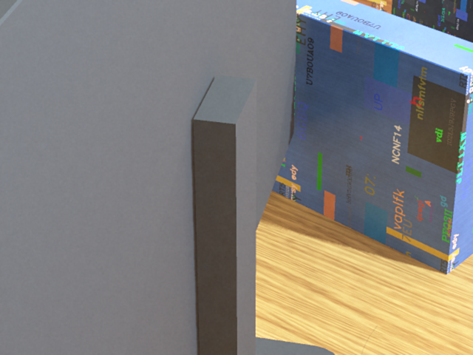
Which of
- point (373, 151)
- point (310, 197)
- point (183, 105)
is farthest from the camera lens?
point (310, 197)

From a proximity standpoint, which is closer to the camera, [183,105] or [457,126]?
[183,105]

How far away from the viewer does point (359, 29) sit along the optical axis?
1027 mm

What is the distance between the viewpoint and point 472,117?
991 mm

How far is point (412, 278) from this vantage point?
1.059 meters

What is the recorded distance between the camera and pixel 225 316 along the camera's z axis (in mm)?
798

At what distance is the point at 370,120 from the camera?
3.439 feet

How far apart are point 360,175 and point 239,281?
0.320 m

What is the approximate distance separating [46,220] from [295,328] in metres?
0.522

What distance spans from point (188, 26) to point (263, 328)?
1.223 ft

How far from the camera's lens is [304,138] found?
1112mm

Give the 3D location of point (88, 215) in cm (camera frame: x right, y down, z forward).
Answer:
(-6.5, 1.7, 56.0)

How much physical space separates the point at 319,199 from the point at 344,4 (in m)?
0.178

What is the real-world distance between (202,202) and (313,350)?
25.4 centimetres

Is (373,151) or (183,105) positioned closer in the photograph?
(183,105)

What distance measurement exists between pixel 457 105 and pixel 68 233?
0.511 metres

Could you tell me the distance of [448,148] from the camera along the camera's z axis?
39.47 inches

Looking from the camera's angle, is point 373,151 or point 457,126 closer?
point 457,126

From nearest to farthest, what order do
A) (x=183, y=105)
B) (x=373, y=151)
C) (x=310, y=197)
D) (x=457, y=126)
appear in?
(x=183, y=105) → (x=457, y=126) → (x=373, y=151) → (x=310, y=197)

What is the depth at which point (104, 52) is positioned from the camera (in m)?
0.555

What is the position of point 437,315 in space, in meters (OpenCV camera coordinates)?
(0.161, 0.111, 1.017)

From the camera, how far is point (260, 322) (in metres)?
1.011

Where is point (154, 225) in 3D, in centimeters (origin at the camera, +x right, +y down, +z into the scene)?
(-4.4, 2.5, 67.5)
